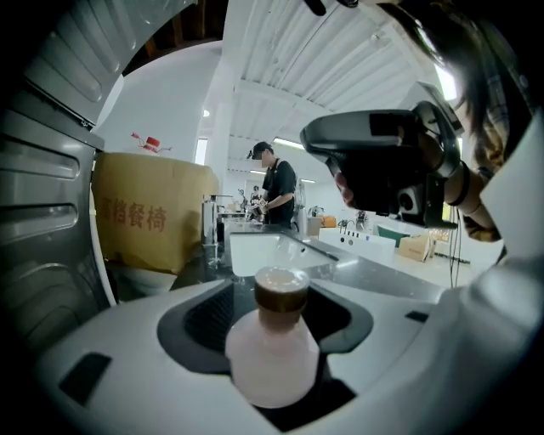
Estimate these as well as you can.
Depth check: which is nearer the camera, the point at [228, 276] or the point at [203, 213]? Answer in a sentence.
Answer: The point at [228, 276] is the nearer one.
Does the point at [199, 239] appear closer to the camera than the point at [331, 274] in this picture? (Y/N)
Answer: N
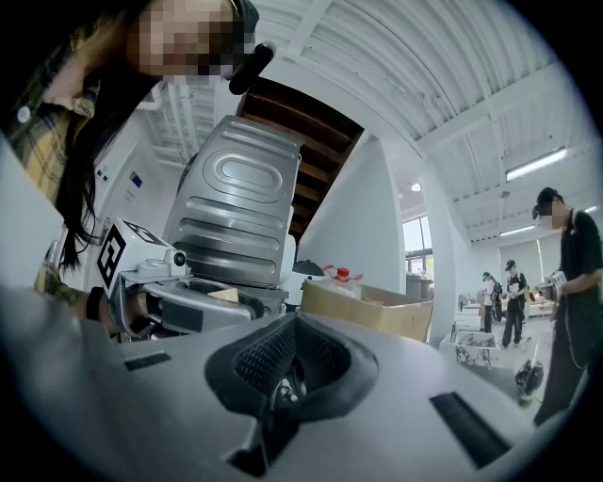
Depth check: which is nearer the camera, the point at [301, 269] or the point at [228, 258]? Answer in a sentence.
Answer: The point at [228, 258] is the nearer one.
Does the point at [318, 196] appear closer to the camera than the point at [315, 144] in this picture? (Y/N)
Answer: N
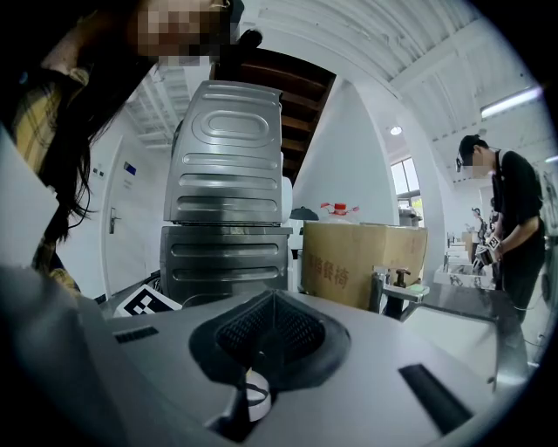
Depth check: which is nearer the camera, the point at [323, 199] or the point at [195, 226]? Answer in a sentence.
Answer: The point at [195, 226] is the nearer one.
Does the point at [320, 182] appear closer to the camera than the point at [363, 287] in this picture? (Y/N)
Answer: N
